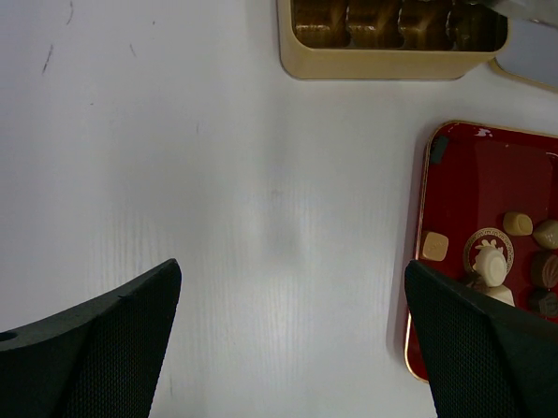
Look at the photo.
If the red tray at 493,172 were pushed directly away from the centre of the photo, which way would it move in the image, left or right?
right
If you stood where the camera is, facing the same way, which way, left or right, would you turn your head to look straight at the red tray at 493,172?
right
